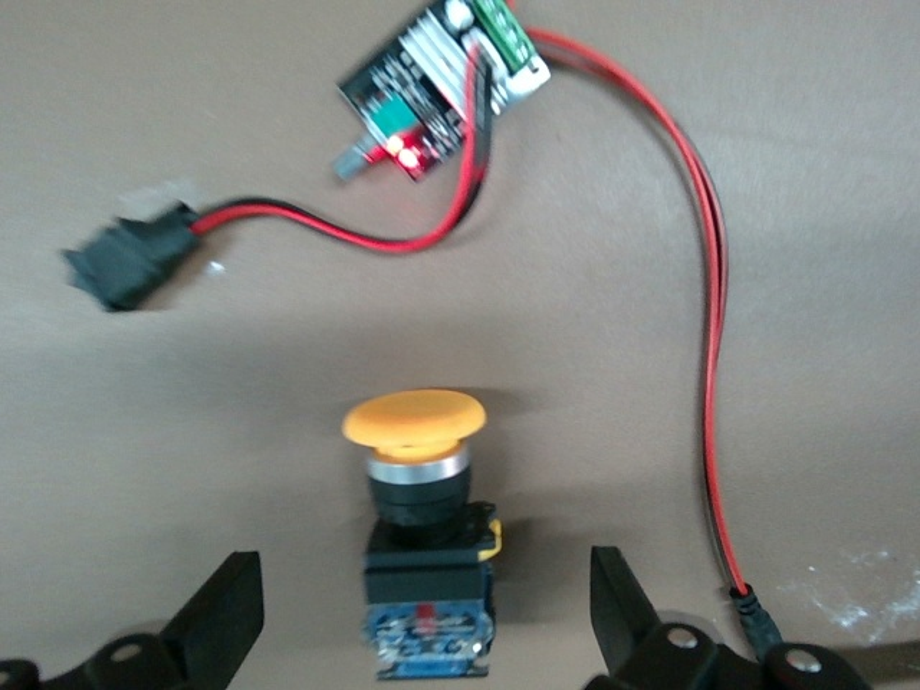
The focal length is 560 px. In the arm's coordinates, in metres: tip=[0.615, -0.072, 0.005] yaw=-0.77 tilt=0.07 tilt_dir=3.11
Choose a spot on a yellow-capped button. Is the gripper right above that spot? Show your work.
Yellow-capped button: at (417, 539)
Going straight down, the gripper lands at: (429, 561)
Error right in the image ≈ -0.002 m
Error up in the image ≈ 0.011 m
Image right, in the arm's axes = (cos(yaw), sin(yaw)) = (cos(-0.77), sin(-0.77)) = (0.718, -0.696)
Image up, in the arm's axes = (-sin(yaw), cos(yaw)) = (0.696, 0.718)
Move = error right × image right + error up × image up = -0.002 × (0.718, -0.696) + 0.011 × (0.696, 0.718) = (0.006, 0.009) m
New position = tip + move = (0.615, -0.072) + (0.006, 0.009) = (0.621, -0.063) m
Distance to move = √(0.006² + 0.009²) = 0.011 m
Lined up (within 0.02 m)? 0.011 < 0.02, so yes
